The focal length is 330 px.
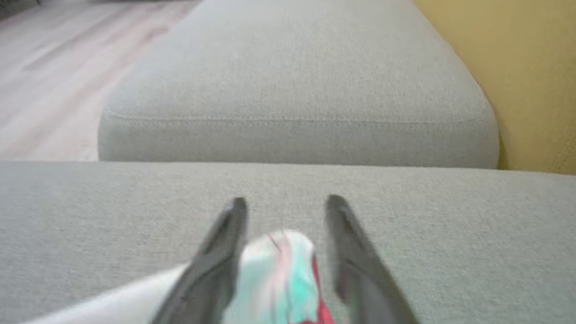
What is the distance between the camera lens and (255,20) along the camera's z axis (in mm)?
625

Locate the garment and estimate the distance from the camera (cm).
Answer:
(281, 294), 17.6 cm

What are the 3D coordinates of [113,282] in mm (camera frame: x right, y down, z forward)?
(-100, 70, 184)

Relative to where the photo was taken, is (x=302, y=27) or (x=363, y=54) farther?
(x=302, y=27)

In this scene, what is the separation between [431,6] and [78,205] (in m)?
0.85

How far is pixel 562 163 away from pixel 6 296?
0.53 meters

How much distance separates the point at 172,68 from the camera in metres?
0.50

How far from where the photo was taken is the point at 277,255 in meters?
0.19

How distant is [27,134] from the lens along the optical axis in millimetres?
1056

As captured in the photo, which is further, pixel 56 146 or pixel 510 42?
pixel 56 146

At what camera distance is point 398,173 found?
0.870 ft

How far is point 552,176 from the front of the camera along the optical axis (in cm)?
28.9

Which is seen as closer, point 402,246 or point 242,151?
point 402,246

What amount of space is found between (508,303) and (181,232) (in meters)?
0.20

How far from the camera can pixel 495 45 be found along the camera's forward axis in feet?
1.64

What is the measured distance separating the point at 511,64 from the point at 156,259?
50.4 cm

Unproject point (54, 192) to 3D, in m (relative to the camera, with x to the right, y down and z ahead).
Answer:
(-0.180, 0.023, 0.248)

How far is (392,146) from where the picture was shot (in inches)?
16.26
